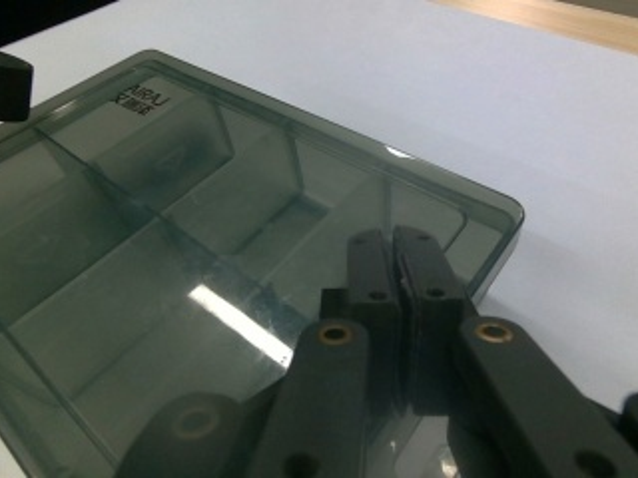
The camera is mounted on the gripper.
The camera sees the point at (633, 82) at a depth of 23 cm.
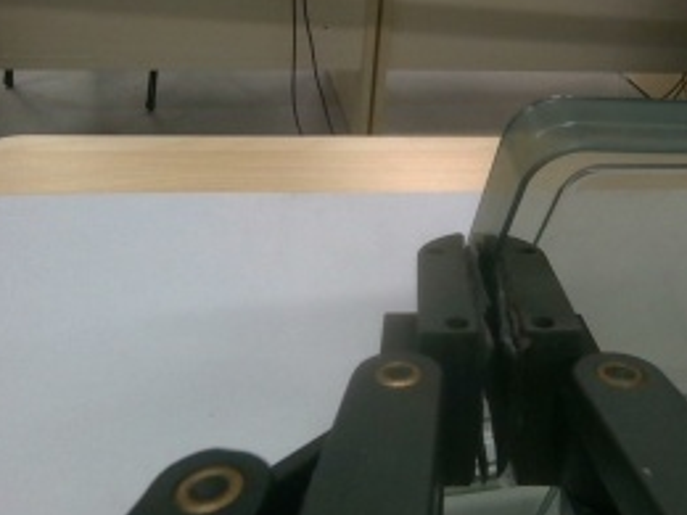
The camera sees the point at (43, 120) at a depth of 159 cm.
